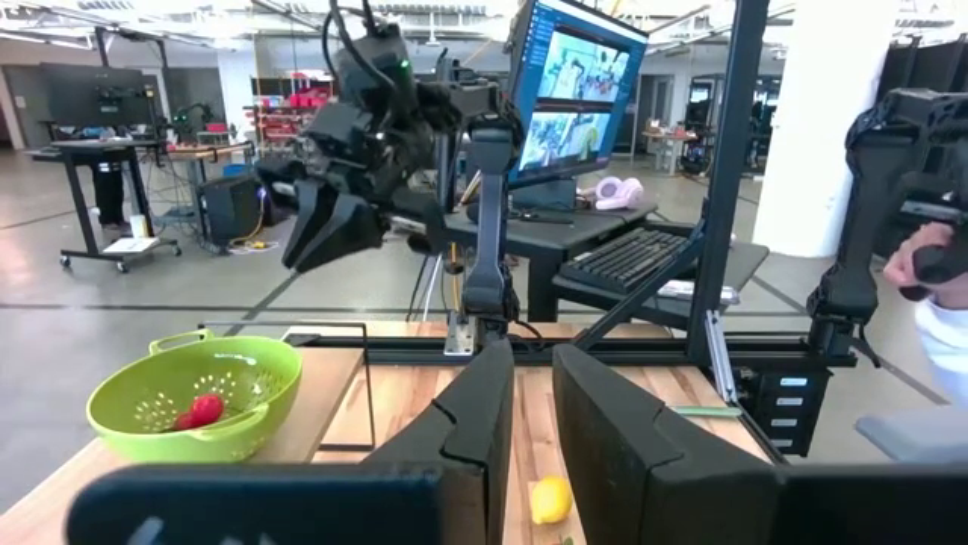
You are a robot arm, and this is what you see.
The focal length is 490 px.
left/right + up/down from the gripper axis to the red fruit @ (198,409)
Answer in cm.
left: 27.7cm and down: 21.1cm

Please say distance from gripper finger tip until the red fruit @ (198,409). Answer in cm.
44.7cm

